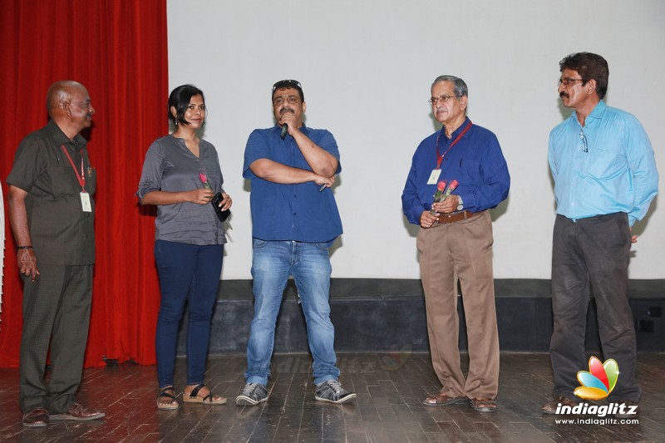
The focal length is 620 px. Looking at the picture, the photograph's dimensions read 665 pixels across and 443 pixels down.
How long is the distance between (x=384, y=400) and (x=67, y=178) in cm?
207

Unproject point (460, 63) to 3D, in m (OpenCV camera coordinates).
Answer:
(1.10, -1.36, 5.36)

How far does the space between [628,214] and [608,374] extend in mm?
822

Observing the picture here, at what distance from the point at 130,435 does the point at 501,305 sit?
3.20m

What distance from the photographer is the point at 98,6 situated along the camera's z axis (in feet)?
15.7

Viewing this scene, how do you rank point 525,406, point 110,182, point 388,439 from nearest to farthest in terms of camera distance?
point 388,439 → point 525,406 → point 110,182

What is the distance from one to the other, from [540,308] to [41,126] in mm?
4137

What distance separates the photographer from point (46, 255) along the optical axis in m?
3.10

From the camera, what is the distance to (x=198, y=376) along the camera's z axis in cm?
346

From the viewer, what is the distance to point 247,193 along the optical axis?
5266mm

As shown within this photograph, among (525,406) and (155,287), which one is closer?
(525,406)

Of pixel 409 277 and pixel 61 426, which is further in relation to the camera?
pixel 409 277

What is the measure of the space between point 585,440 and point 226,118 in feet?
12.3

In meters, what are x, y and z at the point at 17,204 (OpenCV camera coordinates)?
(-1.56, -0.08, 3.08)

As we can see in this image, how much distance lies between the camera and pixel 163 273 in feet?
10.9

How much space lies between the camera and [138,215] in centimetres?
478

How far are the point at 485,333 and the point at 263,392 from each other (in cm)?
125

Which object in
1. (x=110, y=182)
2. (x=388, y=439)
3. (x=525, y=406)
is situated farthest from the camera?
(x=110, y=182)

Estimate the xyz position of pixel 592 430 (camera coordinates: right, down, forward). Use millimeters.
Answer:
(1184, 951, 2844)

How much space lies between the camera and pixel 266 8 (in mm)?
5301

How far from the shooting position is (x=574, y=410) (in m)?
3.10

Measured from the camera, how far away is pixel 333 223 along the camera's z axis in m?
3.50

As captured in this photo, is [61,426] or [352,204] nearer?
[61,426]
